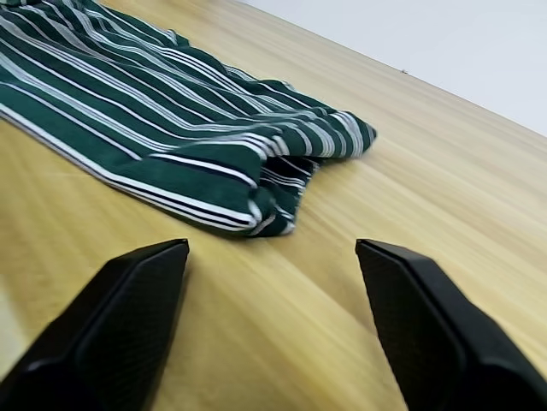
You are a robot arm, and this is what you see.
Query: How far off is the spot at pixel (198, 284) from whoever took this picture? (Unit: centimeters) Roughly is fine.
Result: approximately 10 cm
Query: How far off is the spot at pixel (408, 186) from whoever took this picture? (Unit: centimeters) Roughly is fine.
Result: approximately 20 cm
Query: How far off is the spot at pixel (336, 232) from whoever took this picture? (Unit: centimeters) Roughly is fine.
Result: approximately 14 cm
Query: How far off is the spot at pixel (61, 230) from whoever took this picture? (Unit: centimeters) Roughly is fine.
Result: approximately 11 cm
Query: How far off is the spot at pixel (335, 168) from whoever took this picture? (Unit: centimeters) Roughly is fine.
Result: approximately 19 cm
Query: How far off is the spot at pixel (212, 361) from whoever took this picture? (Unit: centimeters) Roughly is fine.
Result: approximately 9 cm
